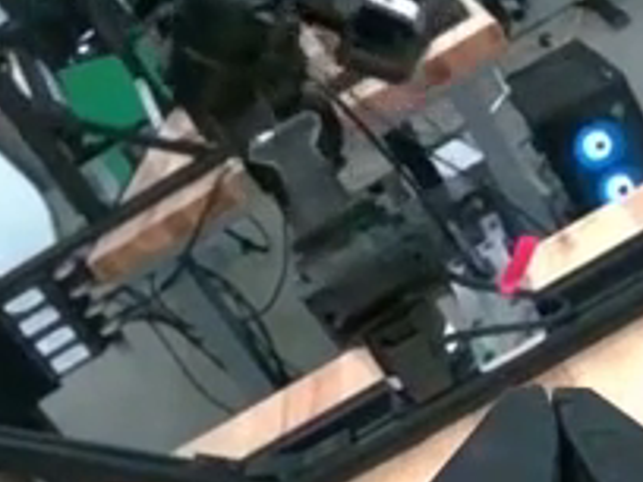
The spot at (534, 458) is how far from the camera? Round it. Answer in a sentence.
The range from the camera to the spot at (534, 458) is 8 centimeters.
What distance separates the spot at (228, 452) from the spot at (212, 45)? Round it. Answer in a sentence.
The vector from the spot at (228, 452) to the spot at (212, 45) has a length of 40 centimeters.
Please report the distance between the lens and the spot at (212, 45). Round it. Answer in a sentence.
The spot at (212, 45) is at a depth of 53 centimeters.
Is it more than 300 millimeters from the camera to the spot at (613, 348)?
yep
